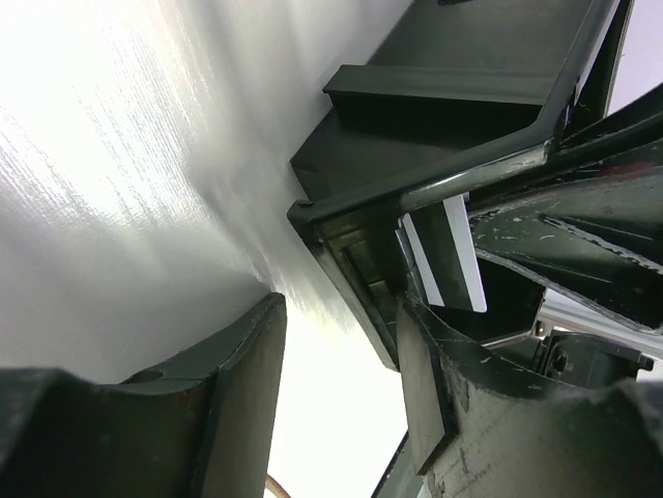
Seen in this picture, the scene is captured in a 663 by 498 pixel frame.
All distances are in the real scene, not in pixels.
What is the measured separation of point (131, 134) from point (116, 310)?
0.042 m

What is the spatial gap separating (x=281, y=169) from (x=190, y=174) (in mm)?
35

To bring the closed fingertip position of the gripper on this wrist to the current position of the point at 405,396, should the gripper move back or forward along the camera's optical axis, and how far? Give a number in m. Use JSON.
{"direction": "back", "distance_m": 0.024}

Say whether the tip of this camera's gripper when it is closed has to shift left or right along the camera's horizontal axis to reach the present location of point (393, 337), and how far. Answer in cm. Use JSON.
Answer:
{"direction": "right", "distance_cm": 2.1}

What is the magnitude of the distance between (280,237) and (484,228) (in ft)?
0.230

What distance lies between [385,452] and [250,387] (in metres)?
0.262

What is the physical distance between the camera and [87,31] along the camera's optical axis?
77 mm

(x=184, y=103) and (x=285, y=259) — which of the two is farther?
(x=285, y=259)

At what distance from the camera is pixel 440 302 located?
5.97 inches

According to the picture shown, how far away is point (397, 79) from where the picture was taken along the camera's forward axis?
0.127 meters

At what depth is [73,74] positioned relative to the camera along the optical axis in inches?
3.04

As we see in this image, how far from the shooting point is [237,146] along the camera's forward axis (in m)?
0.115

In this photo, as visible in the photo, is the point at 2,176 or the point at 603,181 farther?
the point at 603,181

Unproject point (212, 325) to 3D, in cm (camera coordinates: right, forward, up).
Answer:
(-3.8, 12.5, -2.3)

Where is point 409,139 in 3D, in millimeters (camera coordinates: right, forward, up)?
(21, 119, 32)

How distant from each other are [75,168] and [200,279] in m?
0.045

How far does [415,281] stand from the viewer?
137 millimetres

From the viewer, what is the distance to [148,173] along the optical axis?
95mm

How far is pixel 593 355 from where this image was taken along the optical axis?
14.56 inches

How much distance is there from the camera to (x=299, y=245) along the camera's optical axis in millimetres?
151

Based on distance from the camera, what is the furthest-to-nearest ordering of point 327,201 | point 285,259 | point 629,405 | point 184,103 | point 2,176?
point 285,259
point 327,201
point 184,103
point 2,176
point 629,405

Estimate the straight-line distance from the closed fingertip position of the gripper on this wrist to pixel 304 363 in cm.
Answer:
4.4

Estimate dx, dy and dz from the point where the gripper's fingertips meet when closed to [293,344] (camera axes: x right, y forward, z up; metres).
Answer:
(-0.019, 0.017, -0.020)

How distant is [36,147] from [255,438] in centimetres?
7.9

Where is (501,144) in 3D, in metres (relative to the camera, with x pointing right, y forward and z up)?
(0.042, 0.101, 0.026)

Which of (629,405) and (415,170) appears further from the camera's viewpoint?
(415,170)

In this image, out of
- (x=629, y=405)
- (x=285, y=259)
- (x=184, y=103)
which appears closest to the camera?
(x=629, y=405)
